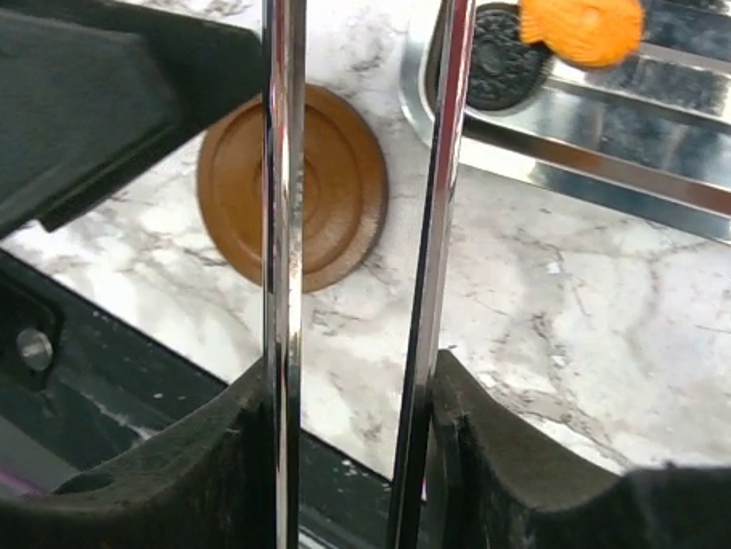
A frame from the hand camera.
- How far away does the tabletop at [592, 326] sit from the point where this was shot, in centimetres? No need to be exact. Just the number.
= 29
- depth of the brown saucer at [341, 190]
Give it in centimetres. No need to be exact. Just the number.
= 32
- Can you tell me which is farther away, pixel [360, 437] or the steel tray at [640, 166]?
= pixel [360, 437]
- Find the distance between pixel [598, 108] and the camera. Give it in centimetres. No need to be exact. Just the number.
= 27
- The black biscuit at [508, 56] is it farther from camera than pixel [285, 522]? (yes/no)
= Yes
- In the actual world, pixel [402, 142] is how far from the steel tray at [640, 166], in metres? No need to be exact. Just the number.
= 0.11
